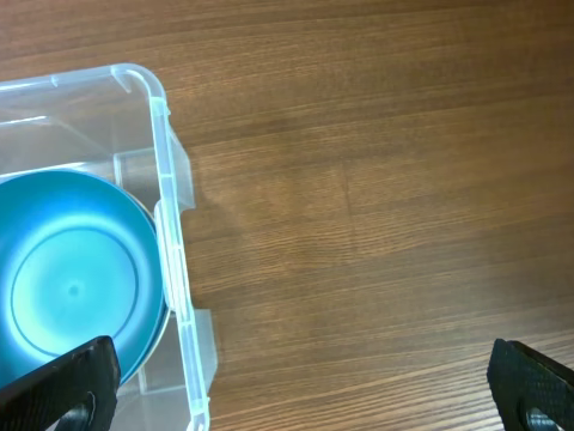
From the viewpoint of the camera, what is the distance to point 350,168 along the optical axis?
409 millimetres

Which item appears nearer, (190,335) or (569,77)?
(190,335)

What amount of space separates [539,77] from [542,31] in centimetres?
5.8

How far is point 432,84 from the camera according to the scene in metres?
0.420

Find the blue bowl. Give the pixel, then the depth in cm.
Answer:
[55, 281], 37.3 cm

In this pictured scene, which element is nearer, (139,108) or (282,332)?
(139,108)

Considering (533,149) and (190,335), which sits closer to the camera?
(190,335)

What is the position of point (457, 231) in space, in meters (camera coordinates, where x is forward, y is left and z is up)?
(0.395, -0.179, -0.017)

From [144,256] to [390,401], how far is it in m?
0.272

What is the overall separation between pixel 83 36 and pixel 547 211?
1.778 ft

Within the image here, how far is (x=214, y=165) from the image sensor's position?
41.5 cm

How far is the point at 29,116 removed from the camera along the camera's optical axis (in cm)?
32.0

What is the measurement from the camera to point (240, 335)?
0.388m

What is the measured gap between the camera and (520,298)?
1.253ft

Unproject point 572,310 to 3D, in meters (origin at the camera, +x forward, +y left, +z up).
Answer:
(0.378, -0.294, -0.098)

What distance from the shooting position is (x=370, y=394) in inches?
14.74

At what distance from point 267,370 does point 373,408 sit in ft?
0.362

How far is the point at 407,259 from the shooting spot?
1.288 ft
